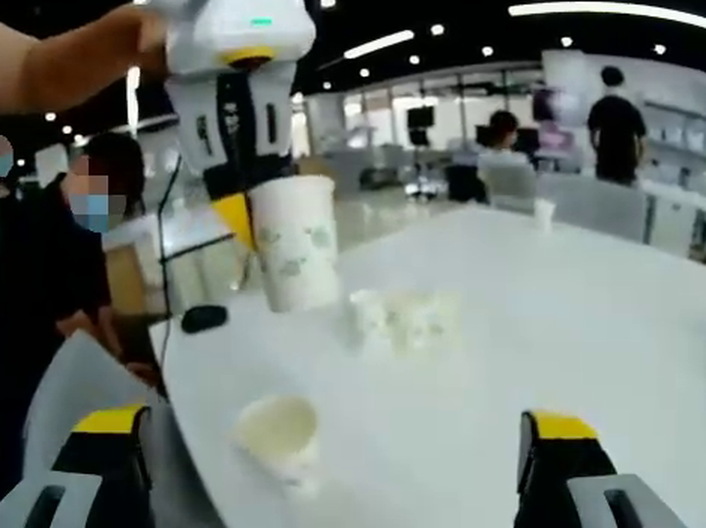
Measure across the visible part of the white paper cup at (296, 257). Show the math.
Physical size: about 11.6 cm
Opposite edges: (291, 178), (300, 309)
Apparent size = sqrt((300 - 291)^2 + (309 - 178)^2) = 131 px
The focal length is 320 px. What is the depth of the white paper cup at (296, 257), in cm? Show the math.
Distance = focal length * physical size / apparent size = 320 * 11.6 / 131 = 28.3 cm
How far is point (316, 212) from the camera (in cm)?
27.1
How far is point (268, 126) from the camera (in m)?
0.247
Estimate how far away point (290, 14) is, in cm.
15.9
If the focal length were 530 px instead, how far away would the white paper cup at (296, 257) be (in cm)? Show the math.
Distance = focal length * physical size / apparent size = 530 * 11.6 / 131 = 46.9 cm
